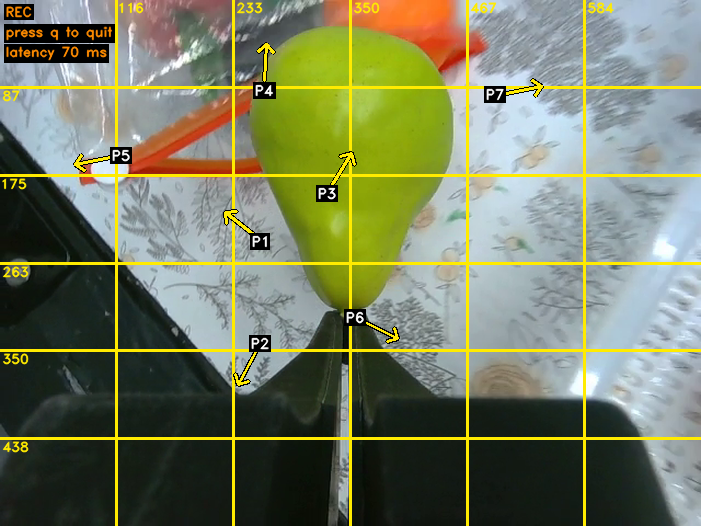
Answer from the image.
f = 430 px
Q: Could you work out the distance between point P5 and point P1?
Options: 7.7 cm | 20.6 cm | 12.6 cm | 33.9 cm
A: 12.6 cm
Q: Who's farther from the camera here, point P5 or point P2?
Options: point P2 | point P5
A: point P5
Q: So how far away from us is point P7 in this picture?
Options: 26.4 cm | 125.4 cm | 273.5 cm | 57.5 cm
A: 26.4 cm
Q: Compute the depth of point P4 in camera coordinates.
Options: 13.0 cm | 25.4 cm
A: 25.4 cm
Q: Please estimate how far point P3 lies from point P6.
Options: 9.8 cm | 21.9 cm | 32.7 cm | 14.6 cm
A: 14.6 cm
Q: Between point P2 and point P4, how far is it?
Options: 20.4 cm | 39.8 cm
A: 20.4 cm
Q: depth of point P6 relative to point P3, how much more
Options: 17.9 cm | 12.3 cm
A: 12.3 cm
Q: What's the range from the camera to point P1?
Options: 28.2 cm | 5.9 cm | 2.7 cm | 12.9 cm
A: 28.2 cm
